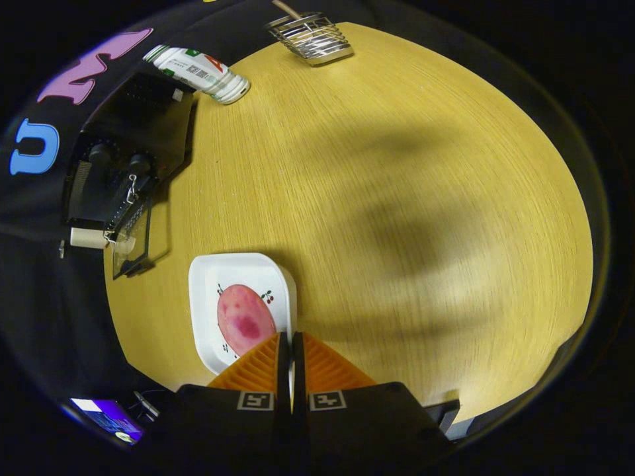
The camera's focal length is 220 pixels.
Depth-wise, which is further back, pixel column 215, row 315 or the round yellow wood-grain table seen at column 396, row 165?
[a] the round yellow wood-grain table seen at column 396, row 165 [b] pixel column 215, row 315
[b]
Depth-wise, which is further back, pixel column 118, row 274 or pixel column 368, row 252?
[a] pixel column 118, row 274 [b] pixel column 368, row 252
[a]
Depth-wise, which is further back, pixel column 252, row 150 or pixel column 426, row 373?
[a] pixel column 426, row 373 [b] pixel column 252, row 150
[b]
Estimate the camera's range to pixel column 305, row 180.
[a] 196mm [b] 320mm
[a]
What's the camera's distance to pixel column 311, row 119?
[a] 89mm [b] 133mm [c] 197mm
[c]
What's the spatial distance between the round yellow wood-grain table seen at column 396, row 165 and pixel column 368, row 252?
[a] 86mm [b] 57mm [c] 129mm
[a]
